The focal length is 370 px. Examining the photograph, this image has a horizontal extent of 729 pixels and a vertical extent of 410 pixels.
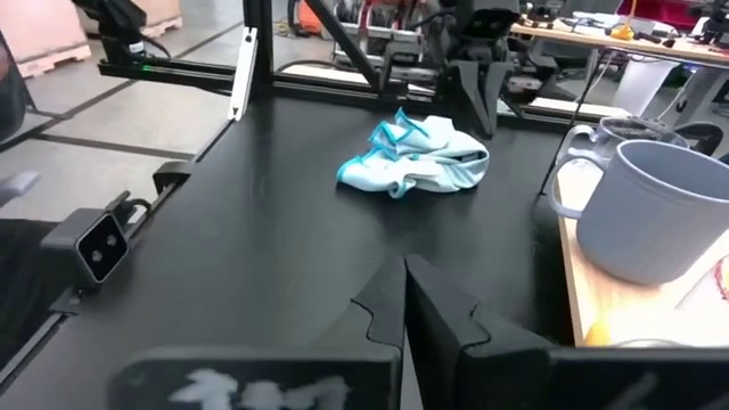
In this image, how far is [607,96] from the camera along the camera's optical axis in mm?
3062

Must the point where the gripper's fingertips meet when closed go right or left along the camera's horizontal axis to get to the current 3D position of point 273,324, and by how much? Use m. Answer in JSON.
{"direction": "left", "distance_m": 0.079}

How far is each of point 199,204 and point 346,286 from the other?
0.578ft

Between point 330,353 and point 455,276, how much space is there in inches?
12.39

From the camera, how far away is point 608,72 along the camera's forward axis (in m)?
3.314

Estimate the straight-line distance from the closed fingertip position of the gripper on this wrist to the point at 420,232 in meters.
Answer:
0.271

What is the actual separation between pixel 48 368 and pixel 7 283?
417 mm

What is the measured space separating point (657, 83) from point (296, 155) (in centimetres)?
332.6

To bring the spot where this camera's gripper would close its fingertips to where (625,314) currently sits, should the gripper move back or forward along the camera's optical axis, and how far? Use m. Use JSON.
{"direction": "forward", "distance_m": 0.049}

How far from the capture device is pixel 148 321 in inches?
10.36

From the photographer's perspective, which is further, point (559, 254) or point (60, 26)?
point (60, 26)

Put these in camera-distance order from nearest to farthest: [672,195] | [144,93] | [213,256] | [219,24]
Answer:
[672,195] → [213,256] → [144,93] → [219,24]

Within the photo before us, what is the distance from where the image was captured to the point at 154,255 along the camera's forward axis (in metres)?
0.310

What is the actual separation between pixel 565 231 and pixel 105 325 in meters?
0.376

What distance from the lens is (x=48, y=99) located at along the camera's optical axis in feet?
7.098

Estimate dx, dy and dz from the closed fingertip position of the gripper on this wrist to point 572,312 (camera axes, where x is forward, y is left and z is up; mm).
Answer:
(165, -144, -60)

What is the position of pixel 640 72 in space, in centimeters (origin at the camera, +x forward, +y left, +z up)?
(273.6, -205.5, 100.9)

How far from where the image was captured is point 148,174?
168.1 cm

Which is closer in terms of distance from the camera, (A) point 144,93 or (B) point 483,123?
(B) point 483,123

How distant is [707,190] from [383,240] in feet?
0.840

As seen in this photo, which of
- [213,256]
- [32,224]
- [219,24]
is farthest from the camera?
[219,24]

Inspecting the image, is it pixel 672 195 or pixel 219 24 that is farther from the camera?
pixel 219 24

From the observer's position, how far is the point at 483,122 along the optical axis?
35.4 cm

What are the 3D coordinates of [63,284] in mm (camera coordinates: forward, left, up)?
(270, 224, -57)

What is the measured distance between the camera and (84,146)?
1.817 meters

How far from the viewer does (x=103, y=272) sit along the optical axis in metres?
0.277

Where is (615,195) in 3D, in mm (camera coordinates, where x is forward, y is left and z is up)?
(266, -181, 9)
